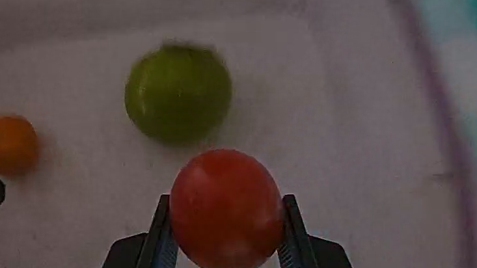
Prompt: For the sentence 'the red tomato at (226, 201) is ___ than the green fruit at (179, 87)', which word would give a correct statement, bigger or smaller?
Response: smaller

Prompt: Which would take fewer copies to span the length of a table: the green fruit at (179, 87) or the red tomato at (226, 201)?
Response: the green fruit

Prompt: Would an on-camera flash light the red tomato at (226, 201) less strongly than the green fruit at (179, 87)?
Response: no

